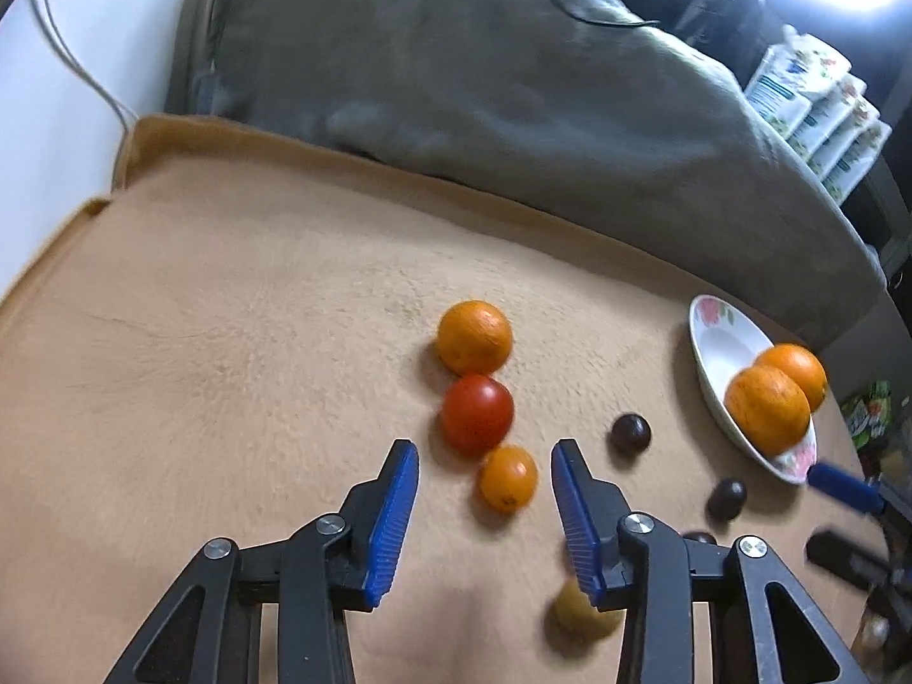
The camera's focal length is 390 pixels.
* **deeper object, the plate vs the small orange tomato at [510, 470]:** The plate
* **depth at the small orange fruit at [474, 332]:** 171 mm
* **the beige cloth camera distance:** 138 mm
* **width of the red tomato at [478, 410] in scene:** 29 mm
